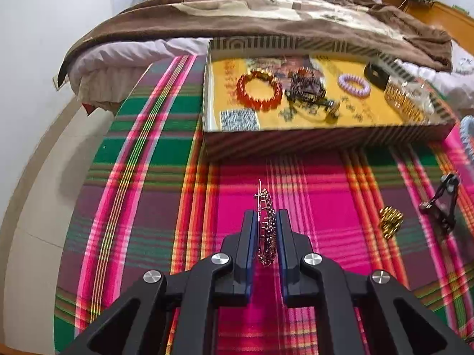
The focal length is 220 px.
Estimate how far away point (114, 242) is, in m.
0.129
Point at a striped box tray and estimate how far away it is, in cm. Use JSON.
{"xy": [223, 144], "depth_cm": 17.7}
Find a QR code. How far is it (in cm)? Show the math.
Location: (233, 119)
Endpoints: (220, 120), (257, 119)
Apparent span = √((257 - 220)² + (120 - 119)²) = 37 px
Physical span ≈ 3.9 cm
Distance from the camera = focal length × physical span / apparent span = 220 × 3.9 / 37 = 23.2 cm
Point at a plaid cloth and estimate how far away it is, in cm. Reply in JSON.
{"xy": [153, 205], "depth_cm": 15.6}
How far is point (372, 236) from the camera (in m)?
0.154
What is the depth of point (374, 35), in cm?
80.3
